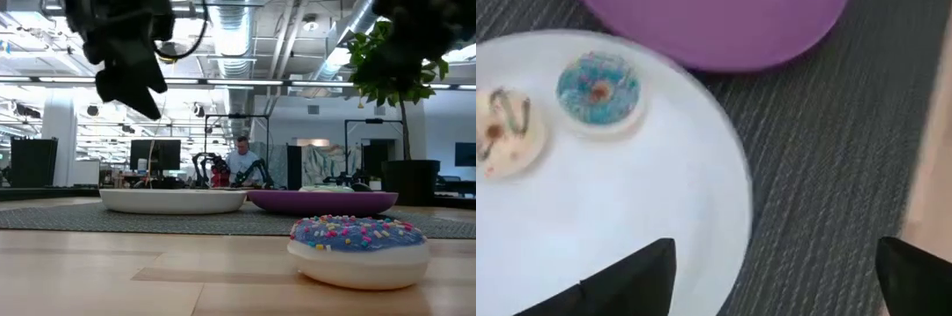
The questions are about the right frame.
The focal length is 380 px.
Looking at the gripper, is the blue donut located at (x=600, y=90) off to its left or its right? Left
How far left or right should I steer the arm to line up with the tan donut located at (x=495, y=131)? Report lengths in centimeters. 14.3 centimeters to the left
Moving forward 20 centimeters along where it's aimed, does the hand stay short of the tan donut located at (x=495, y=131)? No
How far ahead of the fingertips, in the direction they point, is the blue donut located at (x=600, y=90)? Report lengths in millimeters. ~123 millimeters
